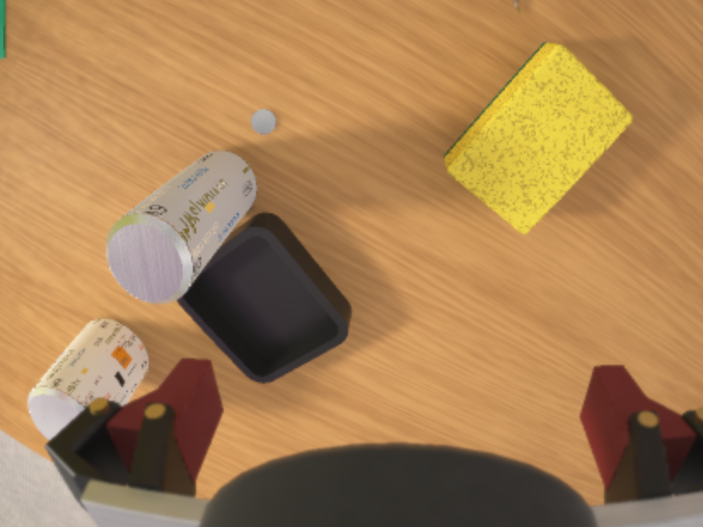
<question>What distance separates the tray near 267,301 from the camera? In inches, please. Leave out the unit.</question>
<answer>16.2</answer>
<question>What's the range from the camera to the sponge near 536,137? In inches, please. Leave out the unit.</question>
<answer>11.8</answer>
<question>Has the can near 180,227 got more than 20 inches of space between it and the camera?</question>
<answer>No</answer>
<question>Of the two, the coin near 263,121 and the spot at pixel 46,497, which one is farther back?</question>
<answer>spot at pixel 46,497</answer>
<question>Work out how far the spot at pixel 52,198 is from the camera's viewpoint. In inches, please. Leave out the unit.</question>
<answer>15.5</answer>
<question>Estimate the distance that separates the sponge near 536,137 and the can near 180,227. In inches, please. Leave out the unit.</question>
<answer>8.5</answer>
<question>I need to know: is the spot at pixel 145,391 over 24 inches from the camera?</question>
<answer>No</answer>
